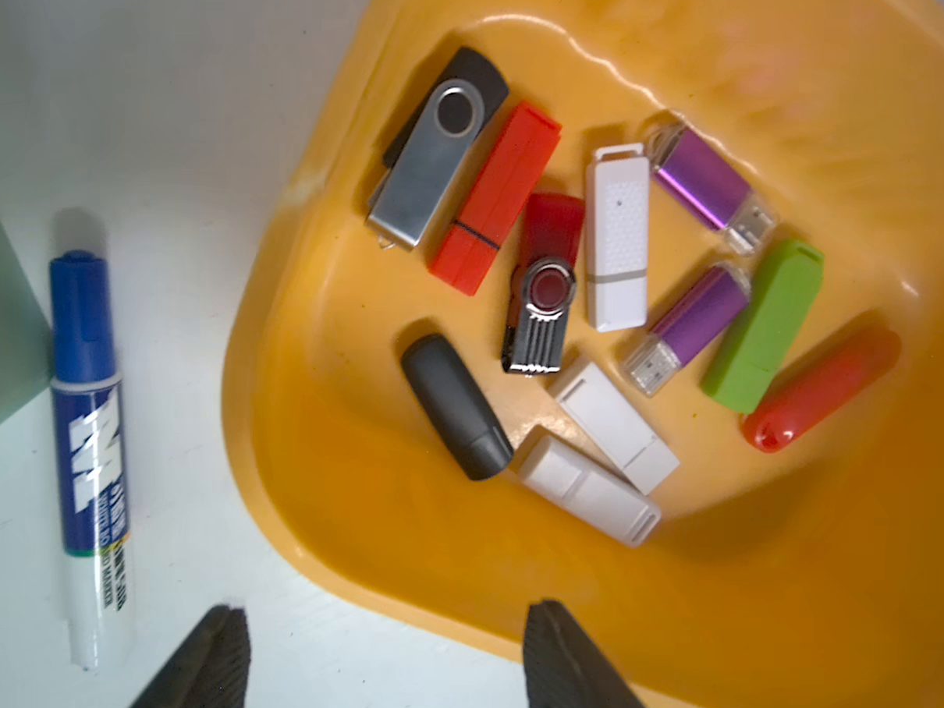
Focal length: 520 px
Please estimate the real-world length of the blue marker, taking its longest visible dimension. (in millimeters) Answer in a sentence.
The object referred to as the blue marker is roughly 124 mm long.

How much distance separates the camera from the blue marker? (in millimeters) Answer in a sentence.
From the look of it, the blue marker is 148 mm from the camera.

